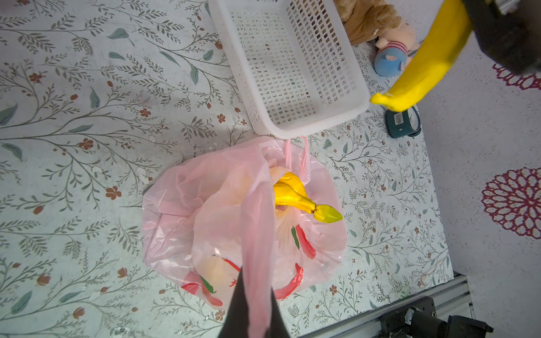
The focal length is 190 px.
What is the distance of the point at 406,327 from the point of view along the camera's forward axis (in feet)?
1.452

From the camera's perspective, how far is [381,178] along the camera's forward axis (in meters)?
0.504

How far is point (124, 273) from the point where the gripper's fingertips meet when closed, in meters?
0.263

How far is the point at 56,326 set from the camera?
0.749ft

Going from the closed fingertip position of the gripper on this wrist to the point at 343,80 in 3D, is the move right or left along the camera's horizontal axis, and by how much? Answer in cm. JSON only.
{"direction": "right", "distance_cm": 18.6}

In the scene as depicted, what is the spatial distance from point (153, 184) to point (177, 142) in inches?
2.96

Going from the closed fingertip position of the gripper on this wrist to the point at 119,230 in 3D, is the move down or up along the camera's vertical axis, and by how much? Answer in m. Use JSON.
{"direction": "down", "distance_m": 0.033}

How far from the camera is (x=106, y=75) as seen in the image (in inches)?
11.67

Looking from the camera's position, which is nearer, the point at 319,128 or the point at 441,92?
the point at 319,128

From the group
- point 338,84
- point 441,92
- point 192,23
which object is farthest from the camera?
point 441,92

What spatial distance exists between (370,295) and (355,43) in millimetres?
589

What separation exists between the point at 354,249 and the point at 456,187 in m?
0.478

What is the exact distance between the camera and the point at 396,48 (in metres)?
0.542

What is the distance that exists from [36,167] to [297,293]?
441mm

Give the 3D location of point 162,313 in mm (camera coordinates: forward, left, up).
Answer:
(271, 136, -196)

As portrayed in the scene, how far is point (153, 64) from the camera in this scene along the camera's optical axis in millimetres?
327

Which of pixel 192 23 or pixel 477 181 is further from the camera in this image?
pixel 477 181

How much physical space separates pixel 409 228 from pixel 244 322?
630 mm

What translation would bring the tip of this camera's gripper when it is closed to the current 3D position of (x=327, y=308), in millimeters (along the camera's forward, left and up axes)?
(283, -141, -215)

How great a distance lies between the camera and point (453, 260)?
2.008 ft

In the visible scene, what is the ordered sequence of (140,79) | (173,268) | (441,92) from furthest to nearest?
(441,92) > (140,79) > (173,268)

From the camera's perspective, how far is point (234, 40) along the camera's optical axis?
0.277m

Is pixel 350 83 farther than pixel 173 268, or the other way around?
pixel 350 83

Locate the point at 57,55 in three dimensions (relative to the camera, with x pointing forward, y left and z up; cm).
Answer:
(27.6, 29.3, 15.5)

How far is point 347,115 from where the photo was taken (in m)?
0.356

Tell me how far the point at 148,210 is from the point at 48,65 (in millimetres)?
242

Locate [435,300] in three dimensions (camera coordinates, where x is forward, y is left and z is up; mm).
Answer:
(509, -482, -337)
